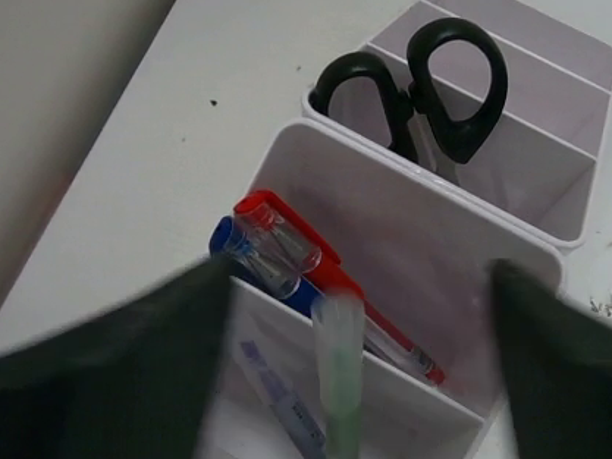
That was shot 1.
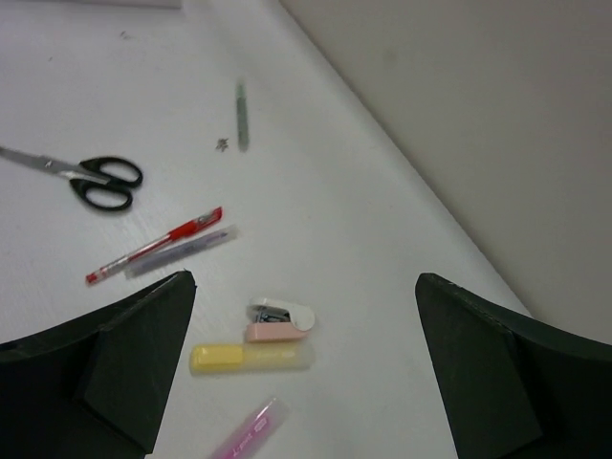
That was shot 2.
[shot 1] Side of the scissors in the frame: right.
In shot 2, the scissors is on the left.
